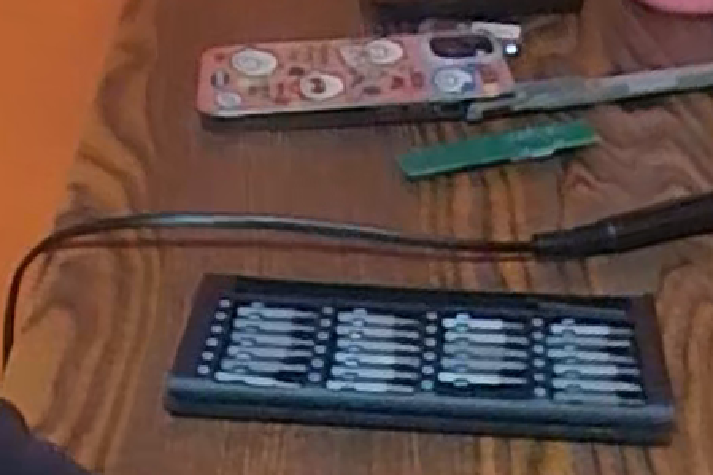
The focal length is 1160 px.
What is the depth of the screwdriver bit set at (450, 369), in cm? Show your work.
Opposite edges: (175, 353), (670, 379)
Physical span: about 16.1 cm
Span in the image = sqrt((670 - 175)^2 + (379 - 353)^2) = 496 px
Distance = focal length * physical span / span in the image = 1160 * 16.1 / 496 = 37.7 cm
